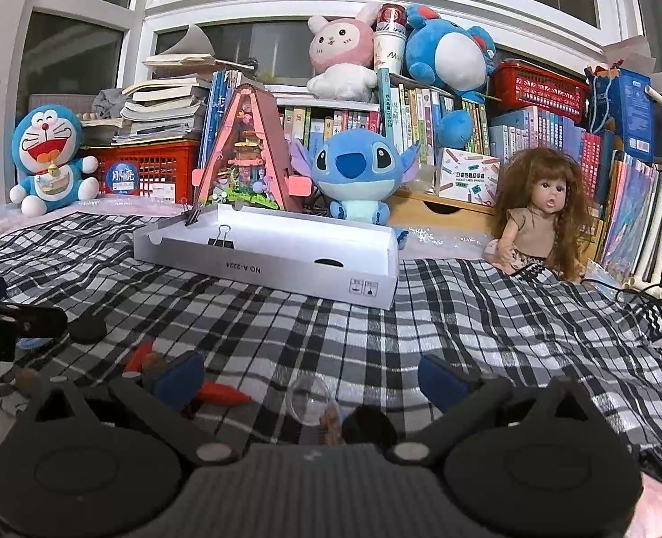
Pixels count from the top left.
the point at (173, 356) distance from viewpoint: 207 millimetres
measured depth of the point at (554, 301): 373 millimetres
the point at (279, 375) or the point at (136, 259) in front: the point at (279, 375)
